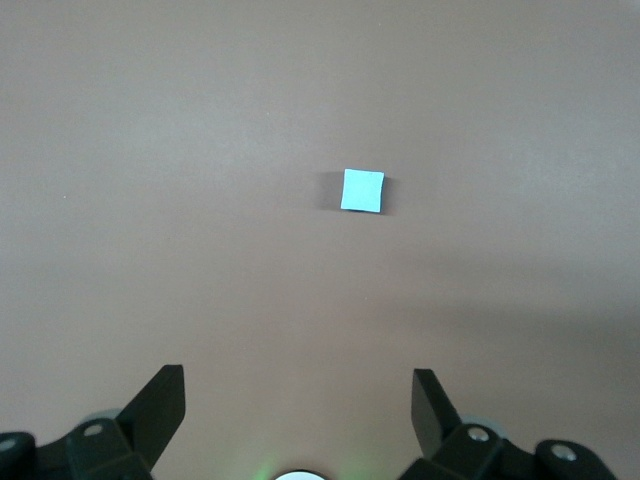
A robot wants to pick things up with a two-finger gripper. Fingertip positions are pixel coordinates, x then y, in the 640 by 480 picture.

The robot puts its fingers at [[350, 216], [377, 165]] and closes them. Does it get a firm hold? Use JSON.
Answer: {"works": true}

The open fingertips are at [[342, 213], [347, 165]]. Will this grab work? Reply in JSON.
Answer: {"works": true}

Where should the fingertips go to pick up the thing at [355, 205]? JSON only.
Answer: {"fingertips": [[337, 188], [385, 193]]}

